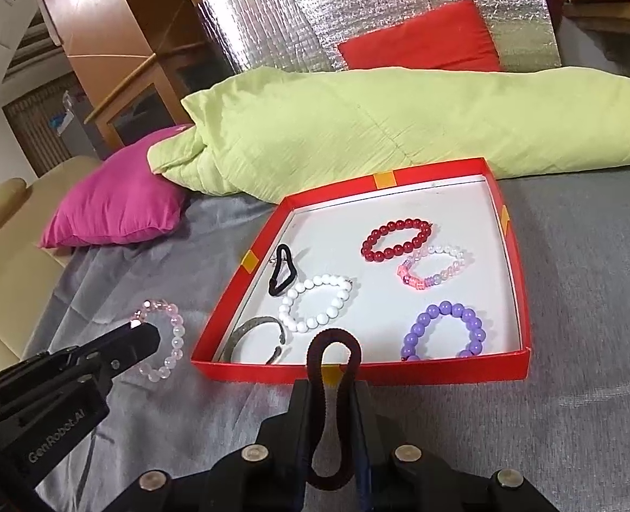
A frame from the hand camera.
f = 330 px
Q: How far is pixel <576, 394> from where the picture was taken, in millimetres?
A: 137mm
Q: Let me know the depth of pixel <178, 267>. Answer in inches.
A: 20.6in
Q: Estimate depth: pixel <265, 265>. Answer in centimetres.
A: 39.2cm
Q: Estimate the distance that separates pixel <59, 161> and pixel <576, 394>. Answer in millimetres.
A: 4974mm
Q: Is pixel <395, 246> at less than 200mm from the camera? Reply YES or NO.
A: NO
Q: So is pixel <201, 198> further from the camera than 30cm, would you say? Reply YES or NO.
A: YES
